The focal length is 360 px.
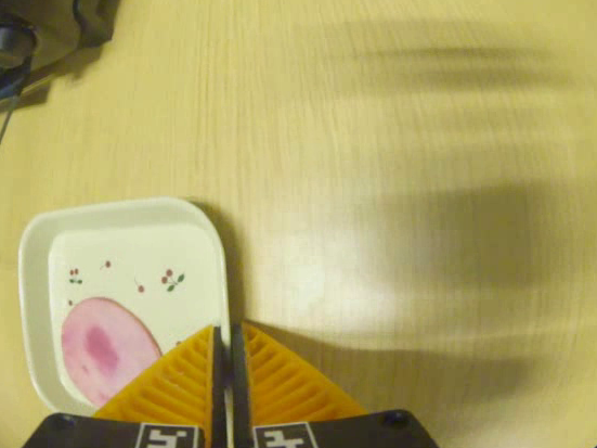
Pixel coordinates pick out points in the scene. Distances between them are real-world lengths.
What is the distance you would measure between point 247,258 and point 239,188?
0.04 m

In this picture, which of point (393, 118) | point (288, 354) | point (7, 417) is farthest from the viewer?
point (7, 417)

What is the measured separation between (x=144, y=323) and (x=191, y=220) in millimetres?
67

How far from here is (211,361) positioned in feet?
0.38

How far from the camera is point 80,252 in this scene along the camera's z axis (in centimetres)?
17.3

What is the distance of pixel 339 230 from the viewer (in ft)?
0.48

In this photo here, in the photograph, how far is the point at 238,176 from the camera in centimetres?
15.8

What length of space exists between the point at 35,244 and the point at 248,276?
0.14 metres

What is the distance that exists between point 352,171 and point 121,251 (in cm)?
12.6

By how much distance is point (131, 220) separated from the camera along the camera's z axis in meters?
0.16

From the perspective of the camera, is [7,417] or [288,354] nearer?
[288,354]

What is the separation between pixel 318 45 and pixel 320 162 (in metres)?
0.07

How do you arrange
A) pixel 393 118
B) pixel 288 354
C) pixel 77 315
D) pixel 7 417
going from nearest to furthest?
1. pixel 288 354
2. pixel 393 118
3. pixel 77 315
4. pixel 7 417

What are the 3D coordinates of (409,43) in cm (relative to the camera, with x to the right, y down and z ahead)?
(6.0, -9.7, 14.4)

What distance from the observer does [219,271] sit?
0.460 ft

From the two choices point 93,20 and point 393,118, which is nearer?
point 393,118

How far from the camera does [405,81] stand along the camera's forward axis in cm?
14.3

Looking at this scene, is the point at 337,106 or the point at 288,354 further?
the point at 337,106

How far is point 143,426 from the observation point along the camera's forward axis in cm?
6.4

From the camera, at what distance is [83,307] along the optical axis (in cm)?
16.7

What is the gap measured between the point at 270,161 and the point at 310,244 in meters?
0.05

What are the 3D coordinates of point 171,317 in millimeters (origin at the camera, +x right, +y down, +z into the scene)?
(-60, 53, 157)

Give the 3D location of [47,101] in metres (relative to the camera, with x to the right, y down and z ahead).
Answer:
(-0.197, -0.111, 0.206)
